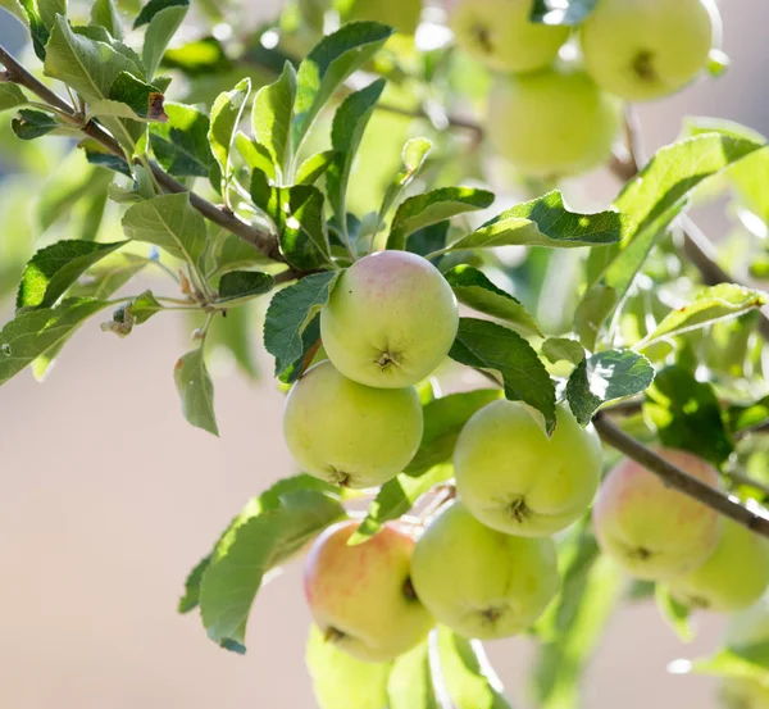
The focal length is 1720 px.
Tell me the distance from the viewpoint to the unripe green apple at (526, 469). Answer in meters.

0.70 m

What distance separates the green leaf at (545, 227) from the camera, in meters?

0.66 m

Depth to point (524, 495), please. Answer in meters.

0.70 m

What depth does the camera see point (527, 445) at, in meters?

0.70 m

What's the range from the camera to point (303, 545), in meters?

0.82 m

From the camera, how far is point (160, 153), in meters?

0.73 m

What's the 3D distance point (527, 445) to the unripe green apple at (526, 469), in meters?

0.01 m

